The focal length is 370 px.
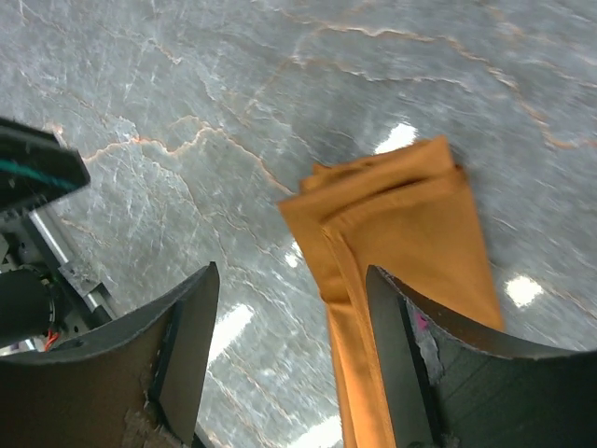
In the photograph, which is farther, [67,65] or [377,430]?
[67,65]

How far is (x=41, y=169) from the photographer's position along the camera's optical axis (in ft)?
0.36

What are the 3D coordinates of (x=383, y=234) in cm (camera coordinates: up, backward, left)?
(-0.5, -18.1, -4.3)

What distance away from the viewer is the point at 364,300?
0.618ft

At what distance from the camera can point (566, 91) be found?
0.15 m

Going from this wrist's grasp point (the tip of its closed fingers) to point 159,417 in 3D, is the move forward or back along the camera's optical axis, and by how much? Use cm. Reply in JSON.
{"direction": "back", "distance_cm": 6.3}

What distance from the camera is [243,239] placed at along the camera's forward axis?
237 mm

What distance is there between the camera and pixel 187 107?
24.7 centimetres

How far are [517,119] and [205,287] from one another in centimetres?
15.2

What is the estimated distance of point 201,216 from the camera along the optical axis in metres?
0.25

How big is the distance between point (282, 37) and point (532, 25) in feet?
0.41

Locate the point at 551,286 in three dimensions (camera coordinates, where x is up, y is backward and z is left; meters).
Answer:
(-0.028, -0.163, -0.115)

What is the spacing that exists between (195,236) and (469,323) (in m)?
0.20

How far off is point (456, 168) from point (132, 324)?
0.479 ft

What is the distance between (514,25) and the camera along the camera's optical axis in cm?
15.9

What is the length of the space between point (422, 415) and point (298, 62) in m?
0.18

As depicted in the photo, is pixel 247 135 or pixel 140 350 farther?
pixel 247 135

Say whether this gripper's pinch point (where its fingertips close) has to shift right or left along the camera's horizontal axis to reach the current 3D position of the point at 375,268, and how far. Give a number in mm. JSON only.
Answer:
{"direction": "right", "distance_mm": 33}

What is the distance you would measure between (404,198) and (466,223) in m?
0.03

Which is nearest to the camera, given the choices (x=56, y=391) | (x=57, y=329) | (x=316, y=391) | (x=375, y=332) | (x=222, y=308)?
(x=56, y=391)

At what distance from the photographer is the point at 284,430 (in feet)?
0.79

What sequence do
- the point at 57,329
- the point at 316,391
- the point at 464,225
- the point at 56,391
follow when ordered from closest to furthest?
1. the point at 56,391
2. the point at 464,225
3. the point at 316,391
4. the point at 57,329

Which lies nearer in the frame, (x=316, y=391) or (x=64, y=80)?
(x=316, y=391)

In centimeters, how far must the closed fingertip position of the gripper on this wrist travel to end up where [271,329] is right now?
9.9

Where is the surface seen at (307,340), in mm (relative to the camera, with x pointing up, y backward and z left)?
(-71, -224, -6)

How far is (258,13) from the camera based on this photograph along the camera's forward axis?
0.21 metres

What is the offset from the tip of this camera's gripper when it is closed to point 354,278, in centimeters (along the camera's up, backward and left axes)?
(-0.7, -4.0, -3.2)
